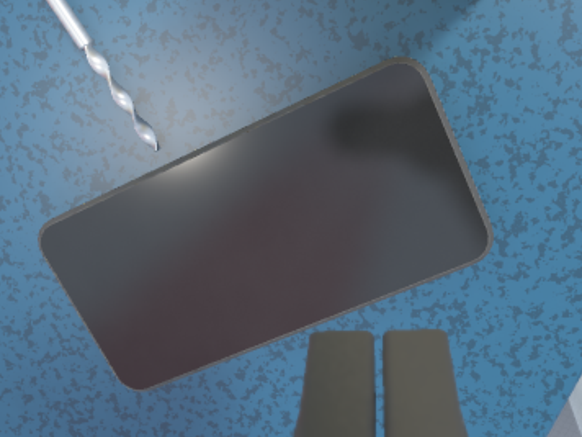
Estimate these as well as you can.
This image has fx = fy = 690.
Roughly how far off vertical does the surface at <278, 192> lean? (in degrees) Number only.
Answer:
90
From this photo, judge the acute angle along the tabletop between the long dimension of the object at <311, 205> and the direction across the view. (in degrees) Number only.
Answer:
26
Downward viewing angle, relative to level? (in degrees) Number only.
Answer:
71
